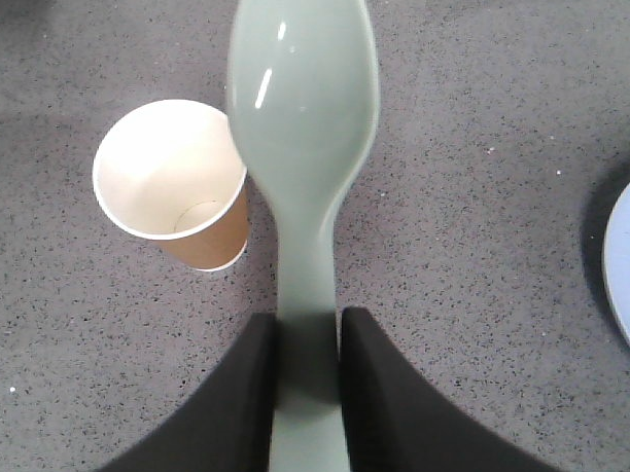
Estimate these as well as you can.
Quick one: point (391, 300) nearer the lens than the mint-green spoon at pixel (305, 126)?
Answer: Nope
Is point (132, 264) more than 0.19 m from where the picture was taken?
Answer: Yep
distance from point (132, 264) to point (18, 339)? I need it in m. Round it.
Answer: 0.10
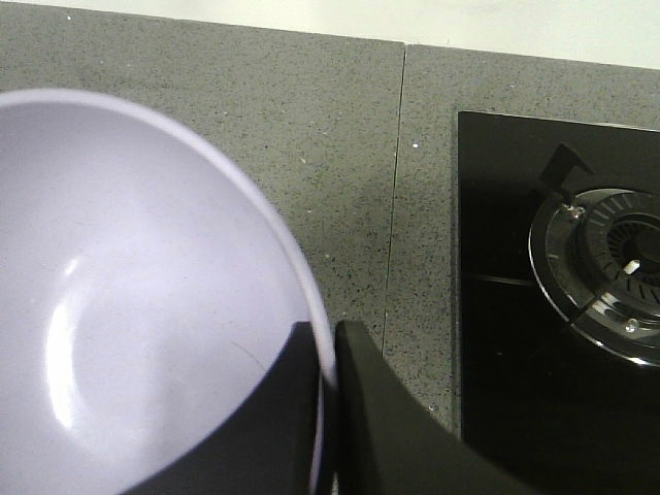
Quick one: the gas burner at pixel (608, 268) nearer the lens than the bowl at pixel (135, 299)?
Answer: Nope
Is the black cooktop at pixel (505, 310) more than 0.8 m from where the picture was taken?
Answer: Nope
distance from the bowl at pixel (135, 299) to point (425, 160)? I need it in m. Round it.
Answer: 0.39
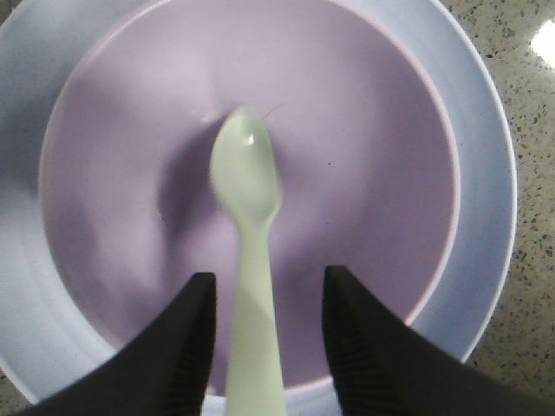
Quick one: point (399, 299) nearer the lens than the blue-lilac plate at pixel (486, 173)?
Answer: Yep
Is the mint spoon at pixel (247, 173) more than 0.076 m from where the picture was taken?
Answer: Yep
distance from the blue-lilac plate at pixel (486, 173) to the mint spoon at pixel (247, 173)? I need it in m. Round it.
Answer: 0.11
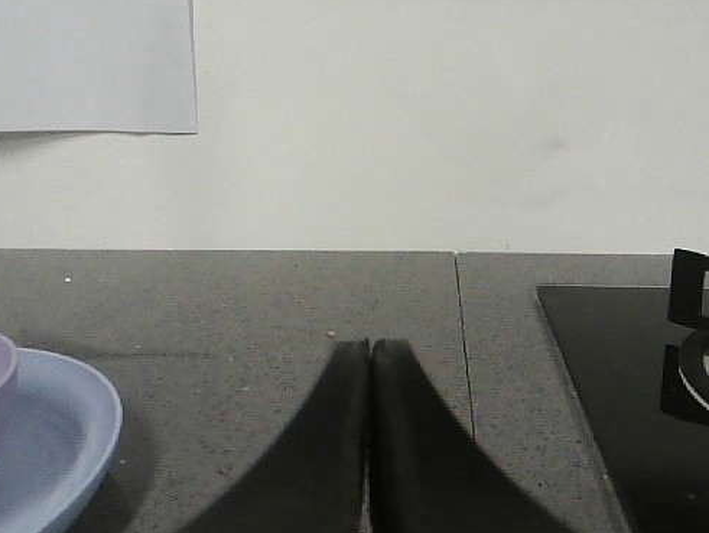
Quick one: point (55, 215) nearer the lens than the plate at pixel (42, 461)?
Answer: Nope
Is point (23, 341) more than 0.3 m from where the picture was taken?
Answer: Yep
distance from the plate at pixel (42, 461) to point (451, 519)? I need it in m. Round it.
Answer: 0.32
